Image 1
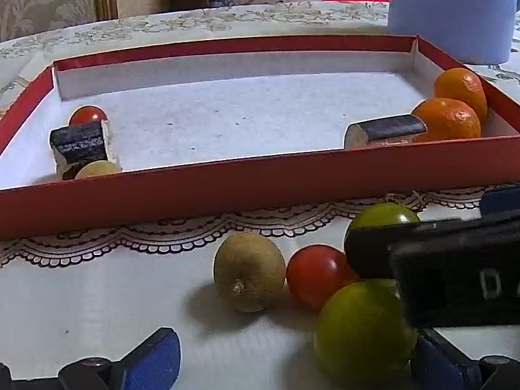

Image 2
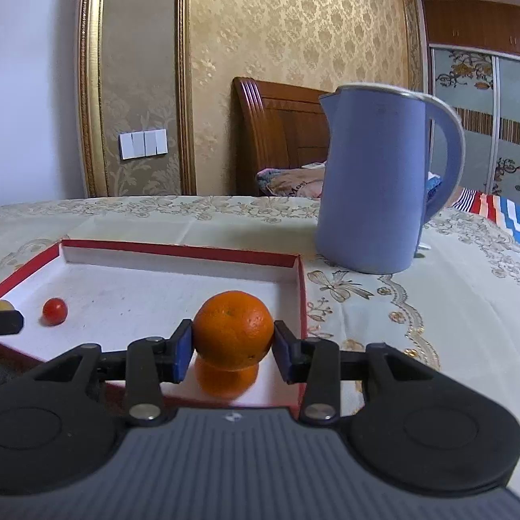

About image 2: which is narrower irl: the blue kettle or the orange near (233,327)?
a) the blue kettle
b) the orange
b

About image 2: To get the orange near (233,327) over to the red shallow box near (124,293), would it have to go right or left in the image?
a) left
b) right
a

